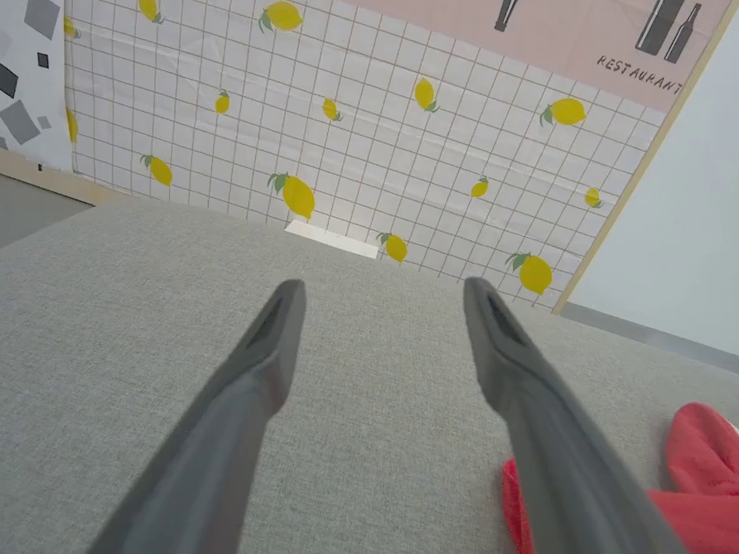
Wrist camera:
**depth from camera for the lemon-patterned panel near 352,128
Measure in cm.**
84.7

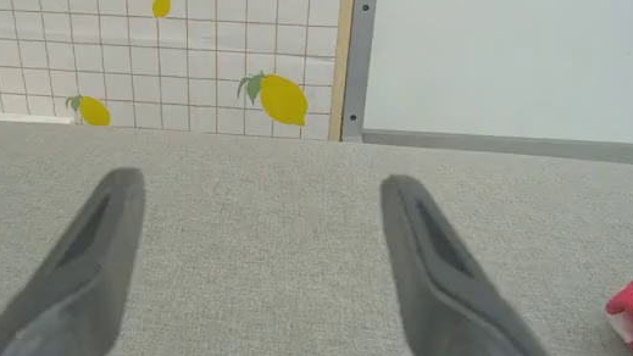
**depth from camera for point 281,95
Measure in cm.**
99.0

